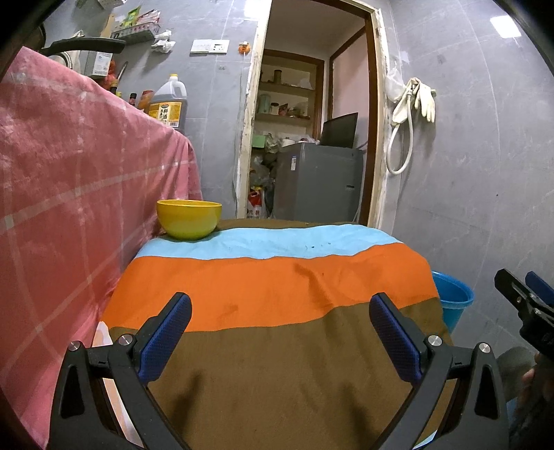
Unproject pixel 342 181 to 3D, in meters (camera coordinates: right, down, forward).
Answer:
(0.435, -0.346, 1.362)

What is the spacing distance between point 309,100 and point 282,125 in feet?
1.490

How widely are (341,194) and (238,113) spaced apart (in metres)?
0.882

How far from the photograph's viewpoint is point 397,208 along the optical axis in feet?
3.412

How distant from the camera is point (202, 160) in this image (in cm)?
80.1

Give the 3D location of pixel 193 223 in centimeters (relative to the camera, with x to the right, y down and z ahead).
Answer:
(-15.2, -1.7, 36.0)

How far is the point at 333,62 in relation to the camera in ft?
5.487

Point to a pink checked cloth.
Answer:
[69,180]

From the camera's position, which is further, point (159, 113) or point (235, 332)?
point (159, 113)

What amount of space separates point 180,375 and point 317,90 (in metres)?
2.488

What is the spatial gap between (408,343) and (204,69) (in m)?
1.043

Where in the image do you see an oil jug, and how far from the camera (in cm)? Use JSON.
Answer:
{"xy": [168, 102], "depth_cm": 53.0}

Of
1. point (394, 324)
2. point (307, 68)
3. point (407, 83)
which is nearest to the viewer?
point (394, 324)

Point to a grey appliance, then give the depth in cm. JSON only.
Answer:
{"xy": [319, 180], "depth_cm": 131.8}

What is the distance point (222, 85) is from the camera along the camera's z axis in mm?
724

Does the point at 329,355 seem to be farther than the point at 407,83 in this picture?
No

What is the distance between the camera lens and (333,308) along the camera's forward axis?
0.663ft

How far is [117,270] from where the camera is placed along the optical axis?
0.247 metres

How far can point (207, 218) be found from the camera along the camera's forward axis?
0.375m

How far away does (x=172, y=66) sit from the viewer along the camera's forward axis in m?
0.636

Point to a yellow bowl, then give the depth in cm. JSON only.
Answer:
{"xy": [189, 219], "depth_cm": 35.2}
